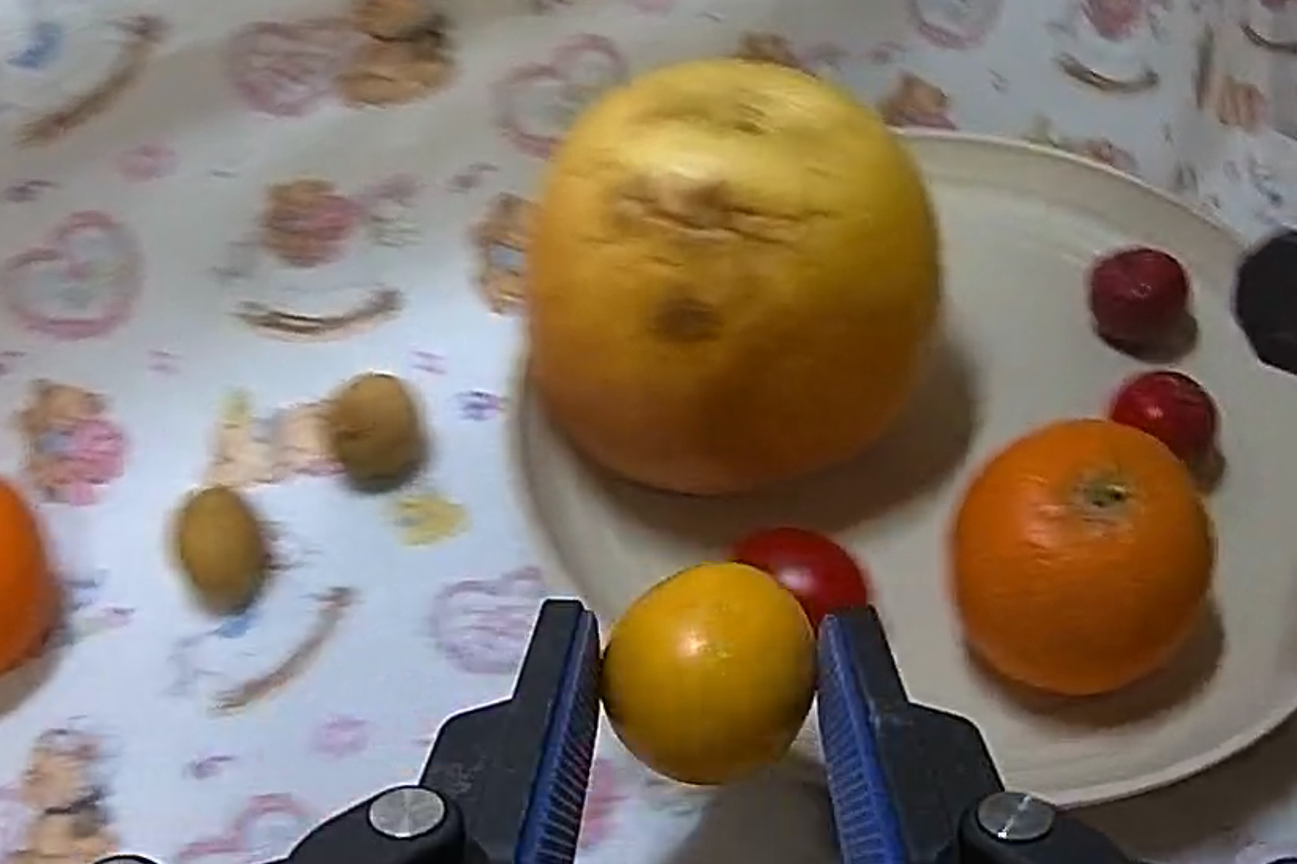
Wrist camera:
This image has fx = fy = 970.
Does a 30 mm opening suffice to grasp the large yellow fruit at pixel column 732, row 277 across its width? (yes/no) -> no
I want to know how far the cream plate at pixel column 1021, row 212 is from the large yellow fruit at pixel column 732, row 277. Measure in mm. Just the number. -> 136
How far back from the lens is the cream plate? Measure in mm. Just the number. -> 262
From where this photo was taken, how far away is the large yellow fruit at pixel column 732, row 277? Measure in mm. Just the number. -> 161
